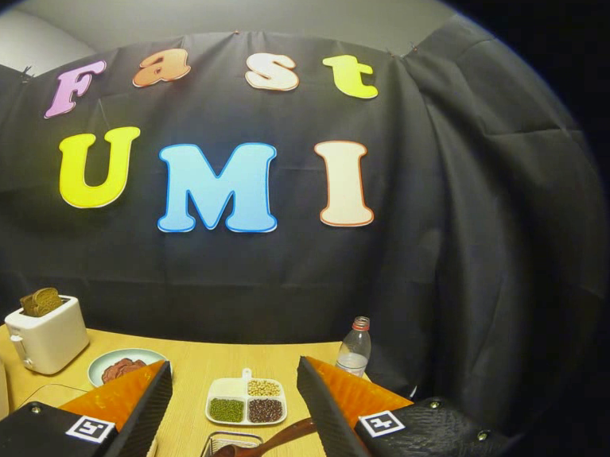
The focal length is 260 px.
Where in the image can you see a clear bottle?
(354, 348)

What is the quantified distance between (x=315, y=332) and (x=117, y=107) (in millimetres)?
1111

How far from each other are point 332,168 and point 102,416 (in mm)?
801

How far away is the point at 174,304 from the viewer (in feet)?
2.187

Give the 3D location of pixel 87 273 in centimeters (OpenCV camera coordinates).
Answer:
(-69.7, 15.2, 59.9)

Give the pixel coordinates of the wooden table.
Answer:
[188,450]

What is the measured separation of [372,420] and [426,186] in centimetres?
83.8

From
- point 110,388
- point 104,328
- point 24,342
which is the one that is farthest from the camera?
point 104,328

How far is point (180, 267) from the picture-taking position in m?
0.675

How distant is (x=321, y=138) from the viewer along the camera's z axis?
78.0 centimetres

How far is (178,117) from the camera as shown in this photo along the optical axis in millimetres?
686

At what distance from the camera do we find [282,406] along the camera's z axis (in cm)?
37.6

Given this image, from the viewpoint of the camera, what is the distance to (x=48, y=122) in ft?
1.751

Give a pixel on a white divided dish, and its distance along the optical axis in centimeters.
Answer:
(246, 402), 37.1 centimeters

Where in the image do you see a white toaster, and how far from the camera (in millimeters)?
(47,333), 283 millimeters

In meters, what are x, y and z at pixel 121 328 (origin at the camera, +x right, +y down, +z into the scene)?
(-0.591, 0.376, 0.621)

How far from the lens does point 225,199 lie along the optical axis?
0.708 metres

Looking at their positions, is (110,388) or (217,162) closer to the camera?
(110,388)

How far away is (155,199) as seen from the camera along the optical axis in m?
0.664

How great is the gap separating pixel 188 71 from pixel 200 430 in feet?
3.815

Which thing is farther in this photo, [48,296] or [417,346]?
[417,346]

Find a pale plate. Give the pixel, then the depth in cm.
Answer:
[99,372], 34.0 cm
